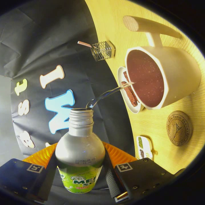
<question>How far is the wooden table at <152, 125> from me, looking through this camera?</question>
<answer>It's roughly 26.4 centimetres from the lens.</answer>
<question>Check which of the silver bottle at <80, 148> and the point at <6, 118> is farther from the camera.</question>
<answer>The point at <6, 118> is deeper.</answer>
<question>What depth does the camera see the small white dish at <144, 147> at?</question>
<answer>The camera is 29.9 centimetres from the small white dish at <144, 147>.</answer>
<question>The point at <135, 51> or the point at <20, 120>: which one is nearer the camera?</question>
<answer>Pretty sure it's the point at <135, 51>.</answer>
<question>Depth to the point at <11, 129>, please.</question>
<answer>Maybe 73.9 centimetres.</answer>
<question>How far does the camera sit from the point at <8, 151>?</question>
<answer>Roughly 58.6 centimetres from the viewpoint.</answer>
